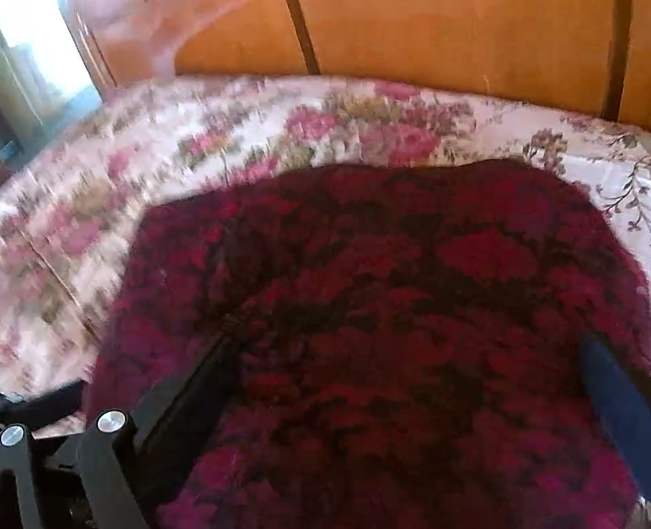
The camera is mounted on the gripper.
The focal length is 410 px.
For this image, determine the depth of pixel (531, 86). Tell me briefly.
The camera is separated from pixel (531, 86) by 371 millimeters.

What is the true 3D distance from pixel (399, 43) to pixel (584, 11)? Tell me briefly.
Measured in 3D, the distance from pixel (399, 43) to pixel (584, 11) is 216 millimeters.

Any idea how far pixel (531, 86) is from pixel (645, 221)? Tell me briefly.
The distance separating pixel (531, 86) and pixel (645, 221) is roughly 220 millimeters.

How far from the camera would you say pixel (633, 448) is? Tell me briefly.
The distance from the camera to pixel (633, 448) is 71 millimeters.

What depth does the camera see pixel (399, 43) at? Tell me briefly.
Pixel (399, 43) sits 427 millimeters from the camera.

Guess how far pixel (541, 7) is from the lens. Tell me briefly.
Pixel (541, 7) lies at roughly 301 millimeters from the camera.

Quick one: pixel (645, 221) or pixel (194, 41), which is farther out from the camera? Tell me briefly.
Between pixel (194, 41) and pixel (645, 221), the object deeper in the scene is pixel (194, 41).

